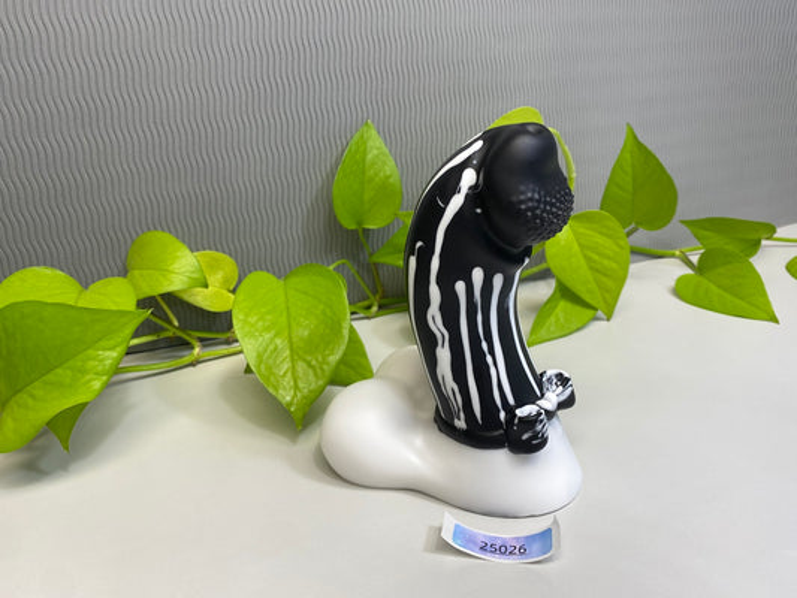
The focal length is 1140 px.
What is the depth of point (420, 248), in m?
0.519
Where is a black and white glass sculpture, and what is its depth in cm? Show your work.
Position in the image: (468, 346)
Endpoints: (444, 498), (504, 127)
Span in pixels = √((504 − 444)² + (498 − 127)²) = 376 px
True span ≈ 17.3 cm
Depth = focal length × true span / span in pixels = 1140 × 17.3 / 376 = 52.5 cm
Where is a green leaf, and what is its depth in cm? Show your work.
Position in the image: (293, 332)
Endpoints: (290, 272), (296, 426)
Span in pixels = √((296 − 290)² + (426 − 272)²) = 154 px
True span ≈ 8.0 cm
Depth = focal length × true span / span in pixels = 1140 × 8.0 / 154 = 59.2 cm
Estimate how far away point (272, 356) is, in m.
0.586
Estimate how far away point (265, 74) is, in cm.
68.9
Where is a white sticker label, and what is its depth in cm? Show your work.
Position in the image: (501, 541)
Endpoints: (440, 534), (557, 546)
Span in pixels = √((557 − 440)² + (546 − 534)²) = 118 px
True span ≈ 5.2 cm
Depth = focal length × true span / span in pixels = 1140 × 5.2 / 118 = 50.2 cm
